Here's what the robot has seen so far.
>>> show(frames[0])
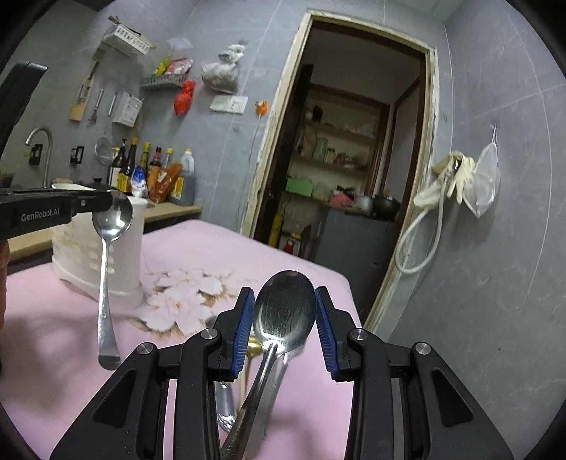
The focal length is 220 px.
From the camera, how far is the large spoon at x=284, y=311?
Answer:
It's 11 cm away.
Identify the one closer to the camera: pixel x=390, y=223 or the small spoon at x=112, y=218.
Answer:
The small spoon at x=112, y=218 is closer.
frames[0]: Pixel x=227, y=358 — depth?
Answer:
The camera is 7 cm from pixel x=227, y=358.
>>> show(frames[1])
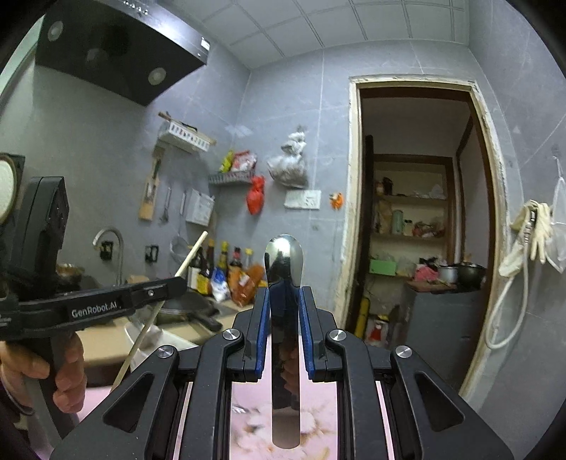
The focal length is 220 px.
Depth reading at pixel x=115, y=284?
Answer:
Estimated at 73 cm.
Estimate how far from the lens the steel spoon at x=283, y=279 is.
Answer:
Roughly 12 cm.
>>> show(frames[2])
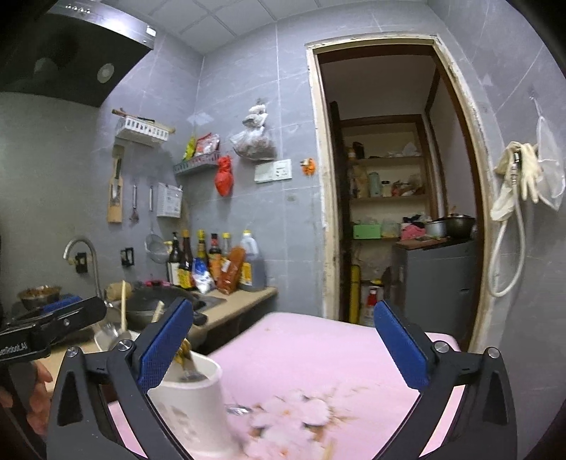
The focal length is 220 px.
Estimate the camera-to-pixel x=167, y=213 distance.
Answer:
Looks like 94 cm.
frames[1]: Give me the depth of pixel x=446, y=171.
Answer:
It's roughly 160 cm from the lens.
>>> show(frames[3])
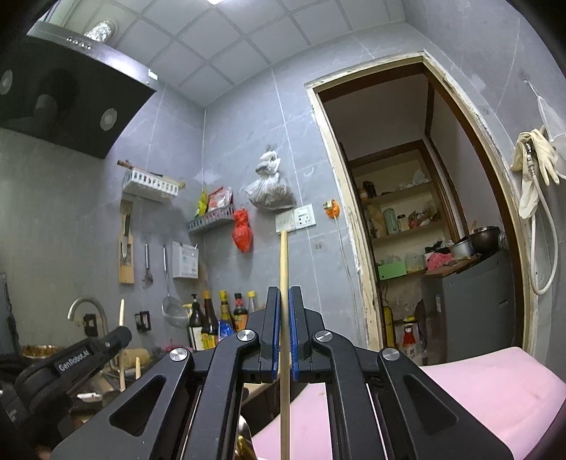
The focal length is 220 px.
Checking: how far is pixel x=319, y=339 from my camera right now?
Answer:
Somewhere near 7 cm.
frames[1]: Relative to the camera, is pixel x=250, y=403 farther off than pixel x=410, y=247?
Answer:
no
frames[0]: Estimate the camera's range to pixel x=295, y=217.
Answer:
Roughly 216 cm from the viewpoint.
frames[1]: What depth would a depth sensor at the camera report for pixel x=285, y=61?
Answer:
117 cm.
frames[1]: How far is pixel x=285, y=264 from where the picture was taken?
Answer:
Pixel x=285, y=264 sits about 12 cm away.
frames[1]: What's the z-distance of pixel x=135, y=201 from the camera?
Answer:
Its depth is about 80 cm.
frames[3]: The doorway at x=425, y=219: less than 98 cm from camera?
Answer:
no
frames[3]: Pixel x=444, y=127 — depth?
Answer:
About 113 cm.
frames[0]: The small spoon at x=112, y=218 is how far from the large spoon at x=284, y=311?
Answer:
I get 18 cm.
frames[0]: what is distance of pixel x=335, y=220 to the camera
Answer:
Maybe 124 cm.
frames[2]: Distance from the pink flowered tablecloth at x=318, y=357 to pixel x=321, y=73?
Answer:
~120 cm
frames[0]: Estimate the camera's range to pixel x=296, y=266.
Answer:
Approximately 51 cm.
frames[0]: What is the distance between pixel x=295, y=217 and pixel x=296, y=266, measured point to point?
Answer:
I'd say 167 cm.
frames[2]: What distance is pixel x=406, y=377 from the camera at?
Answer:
Looks like 6 cm.
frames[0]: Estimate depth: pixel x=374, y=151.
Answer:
Maybe 191 cm.
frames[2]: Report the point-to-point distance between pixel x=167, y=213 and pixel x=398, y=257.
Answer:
Around 133 cm.
